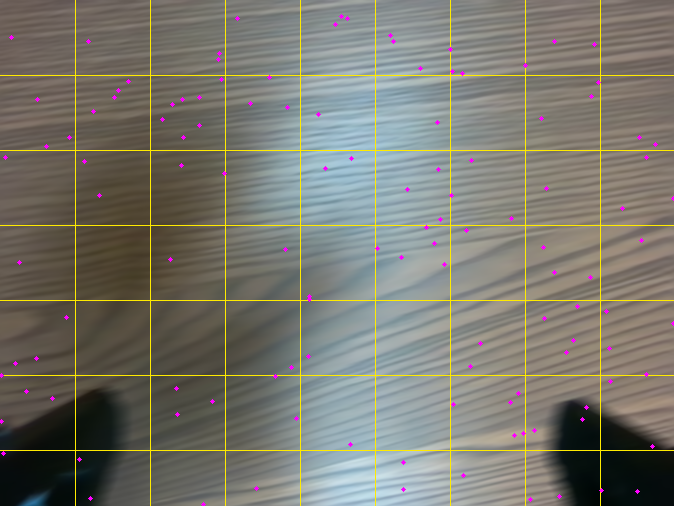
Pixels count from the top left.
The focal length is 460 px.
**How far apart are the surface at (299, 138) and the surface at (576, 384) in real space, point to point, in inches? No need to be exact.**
9 inches

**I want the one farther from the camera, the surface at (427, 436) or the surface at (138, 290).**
the surface at (427, 436)

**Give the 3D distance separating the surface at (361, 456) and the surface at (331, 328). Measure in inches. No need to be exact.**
3 inches

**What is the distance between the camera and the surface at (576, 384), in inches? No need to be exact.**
11 inches

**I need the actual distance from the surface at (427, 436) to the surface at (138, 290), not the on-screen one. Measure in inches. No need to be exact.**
7 inches

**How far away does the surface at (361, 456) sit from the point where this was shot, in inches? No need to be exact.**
11 inches

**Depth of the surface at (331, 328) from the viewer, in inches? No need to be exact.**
10 inches

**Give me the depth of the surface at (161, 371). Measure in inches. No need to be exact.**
10 inches

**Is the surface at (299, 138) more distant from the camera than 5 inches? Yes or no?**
yes

